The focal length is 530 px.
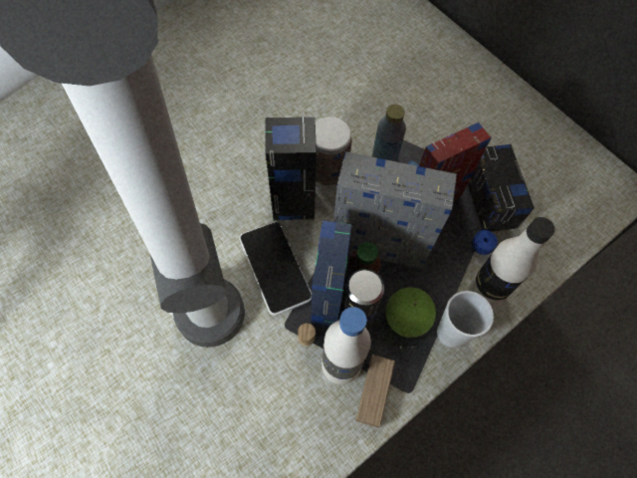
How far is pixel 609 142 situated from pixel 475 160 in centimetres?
36.9

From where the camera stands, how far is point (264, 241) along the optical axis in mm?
889

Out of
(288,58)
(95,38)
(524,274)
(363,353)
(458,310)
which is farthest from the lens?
(288,58)

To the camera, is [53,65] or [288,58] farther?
[288,58]

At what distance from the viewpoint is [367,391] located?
30.28 inches

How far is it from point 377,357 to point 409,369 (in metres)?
0.058

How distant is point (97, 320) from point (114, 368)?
8.6 centimetres

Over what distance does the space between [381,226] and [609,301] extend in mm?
1122

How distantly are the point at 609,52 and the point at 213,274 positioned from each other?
0.776 metres

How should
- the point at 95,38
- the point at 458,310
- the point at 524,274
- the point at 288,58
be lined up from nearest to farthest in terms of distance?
the point at 95,38 → the point at 524,274 → the point at 458,310 → the point at 288,58

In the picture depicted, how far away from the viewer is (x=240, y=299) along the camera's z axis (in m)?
0.820

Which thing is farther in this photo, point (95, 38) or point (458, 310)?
point (458, 310)

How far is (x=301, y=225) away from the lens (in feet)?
3.003

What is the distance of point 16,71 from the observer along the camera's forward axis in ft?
1.035

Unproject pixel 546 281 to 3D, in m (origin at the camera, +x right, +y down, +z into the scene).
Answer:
(0.383, 0.071, 0.879)

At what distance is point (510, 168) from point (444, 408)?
788 mm

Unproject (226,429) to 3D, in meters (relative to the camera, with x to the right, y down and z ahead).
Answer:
(-0.133, 0.276, 0.768)

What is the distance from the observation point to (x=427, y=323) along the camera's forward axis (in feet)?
2.565

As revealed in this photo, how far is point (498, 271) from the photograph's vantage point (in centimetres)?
74.9

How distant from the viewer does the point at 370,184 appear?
27.92 inches

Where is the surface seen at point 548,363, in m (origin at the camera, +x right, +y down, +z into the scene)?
(0.650, 0.352, 1.480)

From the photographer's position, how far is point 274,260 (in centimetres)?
87.4
